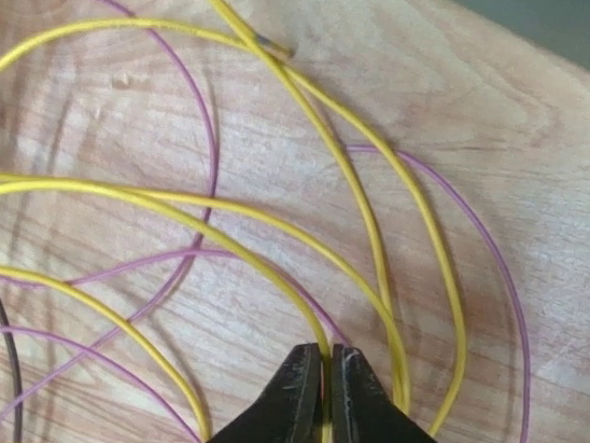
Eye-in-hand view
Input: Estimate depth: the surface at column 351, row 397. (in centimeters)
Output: ~10.8 centimeters
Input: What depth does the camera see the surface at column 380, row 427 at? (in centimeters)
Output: ~9.5 centimeters
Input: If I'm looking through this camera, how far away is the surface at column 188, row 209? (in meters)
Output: ~0.167 meters
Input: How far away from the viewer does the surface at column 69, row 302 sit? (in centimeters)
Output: ~17.6 centimeters
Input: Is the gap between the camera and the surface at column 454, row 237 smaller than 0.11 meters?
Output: No
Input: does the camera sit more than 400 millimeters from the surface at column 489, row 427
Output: No
